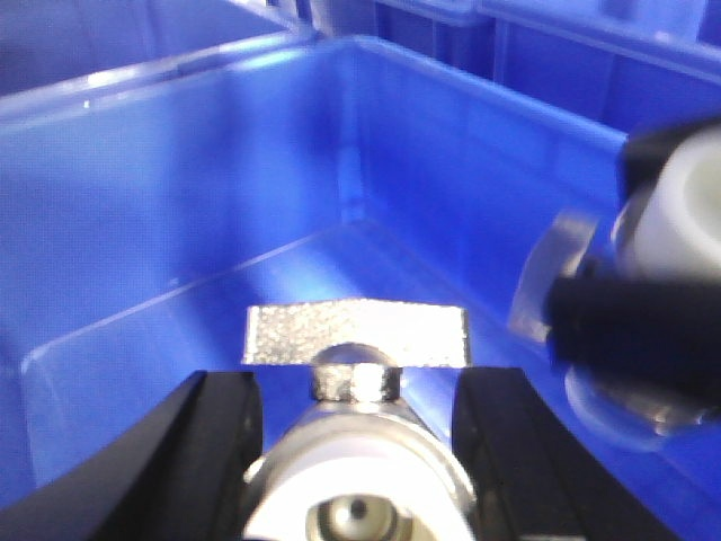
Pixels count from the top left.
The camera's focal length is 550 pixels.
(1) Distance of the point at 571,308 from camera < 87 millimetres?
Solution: no
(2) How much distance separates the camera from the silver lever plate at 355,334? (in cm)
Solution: 11.0 centimetres
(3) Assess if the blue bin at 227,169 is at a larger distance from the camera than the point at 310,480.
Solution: yes
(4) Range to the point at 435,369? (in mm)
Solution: 413 millimetres
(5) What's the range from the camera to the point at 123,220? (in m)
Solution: 0.371 metres
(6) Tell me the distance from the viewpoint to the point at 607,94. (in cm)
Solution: 38.5 centimetres
